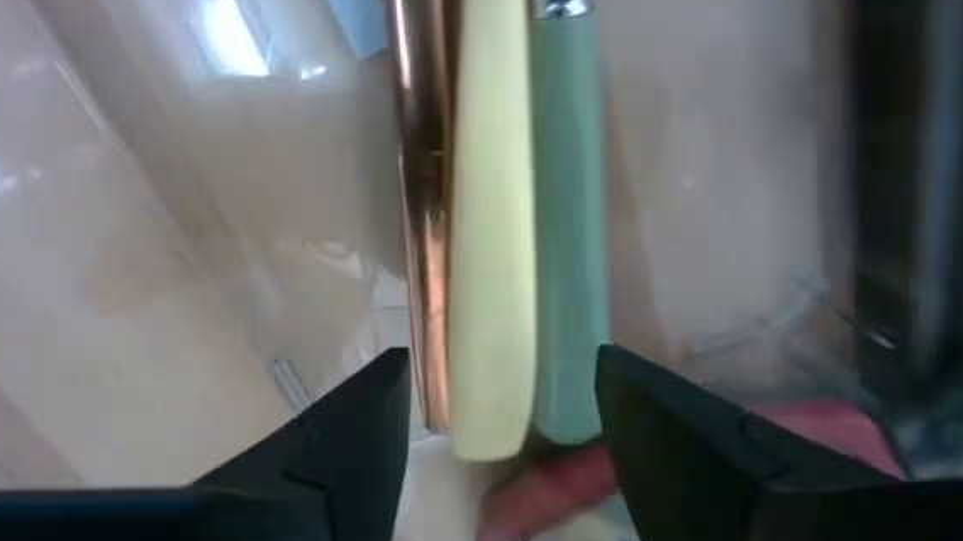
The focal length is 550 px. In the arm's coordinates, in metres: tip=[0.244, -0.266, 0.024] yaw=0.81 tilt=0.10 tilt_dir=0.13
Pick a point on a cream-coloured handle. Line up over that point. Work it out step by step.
Cream-coloured handle: at (492, 241)
Going straight down, the gripper lands at: (505, 345)
Gap right in the image ≈ -0.003 m
Gap up in the image ≈ 0.023 m
Image right, in the arm's axes = (cos(yaw), sin(yaw)) = (cos(0.81), sin(0.81)) = (0.689, 0.724)
Image up, in the arm's axes = (-sin(yaw), cos(yaw)) = (-0.724, 0.689)
Move = gap right × image right + gap up × image up = -0.003 × (0.689, 0.724) + 0.023 × (-0.724, 0.689) = (-0.019, 0.014) m
New position = tip + move = (0.244, -0.266) + (-0.019, 0.014) = (0.225, -0.252) m
Length of the move = √((-0.019)² + 0.014²) = 0.024 m
Lined up before moving (within 0.02 m)? 0.024 ≥ 0.02, so no
